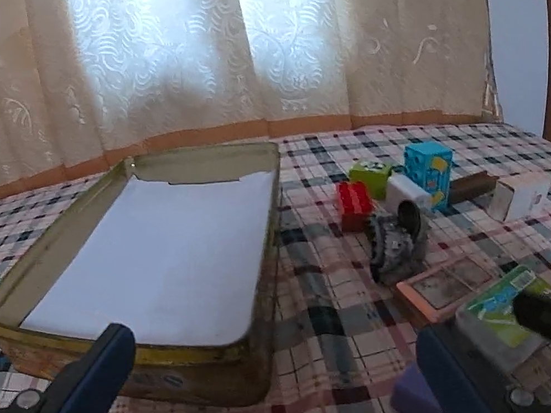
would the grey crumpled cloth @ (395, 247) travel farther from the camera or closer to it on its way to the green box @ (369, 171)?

farther

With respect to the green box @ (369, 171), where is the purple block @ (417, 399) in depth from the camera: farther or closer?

closer

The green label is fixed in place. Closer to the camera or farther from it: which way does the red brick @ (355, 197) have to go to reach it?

closer

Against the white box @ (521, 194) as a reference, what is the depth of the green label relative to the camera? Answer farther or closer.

closer

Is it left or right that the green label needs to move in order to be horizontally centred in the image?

left

